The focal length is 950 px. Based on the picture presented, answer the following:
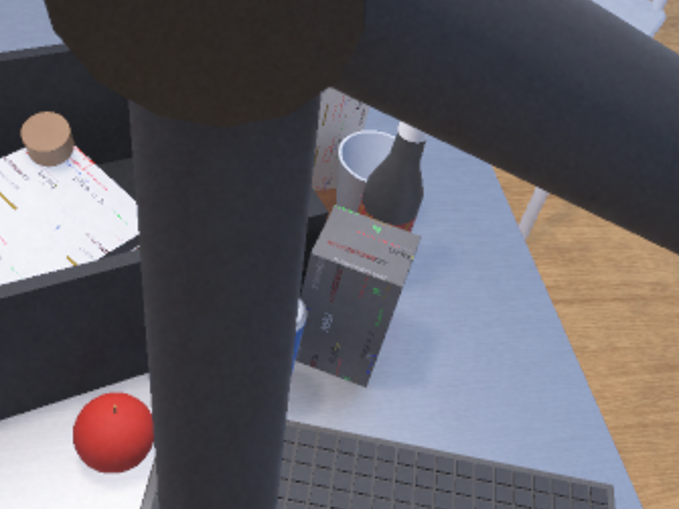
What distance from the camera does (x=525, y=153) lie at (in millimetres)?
318

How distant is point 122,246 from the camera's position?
0.95m

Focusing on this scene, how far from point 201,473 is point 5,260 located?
477mm

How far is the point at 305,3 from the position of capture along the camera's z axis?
249mm

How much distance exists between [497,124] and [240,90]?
0.286ft

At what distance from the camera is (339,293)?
0.88m

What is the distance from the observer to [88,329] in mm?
829

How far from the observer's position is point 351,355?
93.2 cm

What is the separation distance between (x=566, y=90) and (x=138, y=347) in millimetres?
654

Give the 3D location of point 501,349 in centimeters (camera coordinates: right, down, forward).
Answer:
(17.6, 10.3, 102.6)

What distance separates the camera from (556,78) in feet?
0.98

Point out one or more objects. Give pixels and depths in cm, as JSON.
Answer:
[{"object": "cylinder", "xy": [47, 138], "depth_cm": 93.3}, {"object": "book", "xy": [17, 220], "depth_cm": 89.8}]

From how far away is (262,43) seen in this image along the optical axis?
0.26 metres

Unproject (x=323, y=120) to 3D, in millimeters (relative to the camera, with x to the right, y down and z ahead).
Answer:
(-18, -149, 1049)
